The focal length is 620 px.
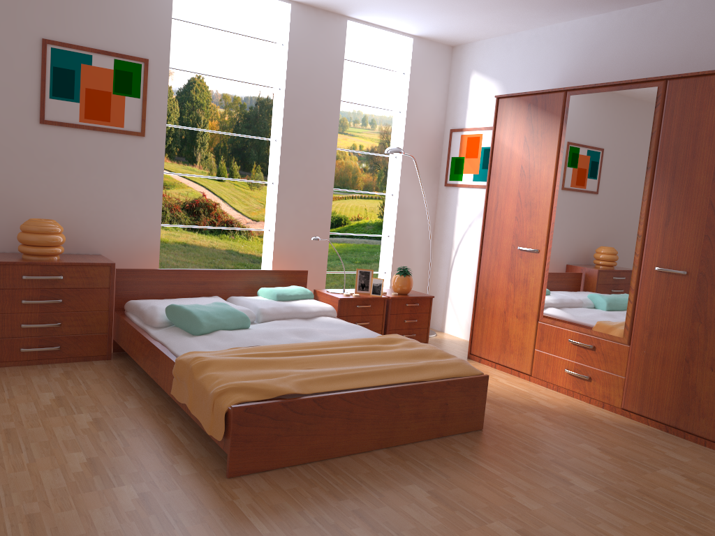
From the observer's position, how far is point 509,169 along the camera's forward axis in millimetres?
4458

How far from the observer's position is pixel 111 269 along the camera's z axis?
3844 millimetres

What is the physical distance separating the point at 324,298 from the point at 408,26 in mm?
2365

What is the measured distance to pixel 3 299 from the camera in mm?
3545

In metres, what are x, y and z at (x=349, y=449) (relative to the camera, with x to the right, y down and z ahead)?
(-0.04, 0.81, 2.78)

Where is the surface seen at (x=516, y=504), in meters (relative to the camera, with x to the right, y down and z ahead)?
(0.63, 0.94, 2.46)

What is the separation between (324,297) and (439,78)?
2.37m

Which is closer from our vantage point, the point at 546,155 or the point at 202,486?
the point at 202,486

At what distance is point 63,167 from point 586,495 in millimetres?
3553

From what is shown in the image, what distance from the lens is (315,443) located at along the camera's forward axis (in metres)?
2.68

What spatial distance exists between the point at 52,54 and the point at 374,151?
13.3ft

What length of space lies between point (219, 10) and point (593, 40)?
12.7 ft

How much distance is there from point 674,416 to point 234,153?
499 cm

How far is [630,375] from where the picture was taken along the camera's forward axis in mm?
3663

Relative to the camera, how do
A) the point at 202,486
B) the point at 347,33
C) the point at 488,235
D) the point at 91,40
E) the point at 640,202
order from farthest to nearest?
the point at 347,33, the point at 488,235, the point at 91,40, the point at 640,202, the point at 202,486

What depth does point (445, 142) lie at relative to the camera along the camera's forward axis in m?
5.70

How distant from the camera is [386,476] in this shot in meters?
2.62

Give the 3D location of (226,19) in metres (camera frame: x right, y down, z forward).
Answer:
(-1.38, -2.62, 6.52)

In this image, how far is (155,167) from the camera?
169 inches

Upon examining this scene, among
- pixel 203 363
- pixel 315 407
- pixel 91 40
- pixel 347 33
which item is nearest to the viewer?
pixel 315 407

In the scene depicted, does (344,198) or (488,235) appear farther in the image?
(344,198)

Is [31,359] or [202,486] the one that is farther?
[31,359]

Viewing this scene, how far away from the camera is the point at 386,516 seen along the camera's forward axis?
2279mm
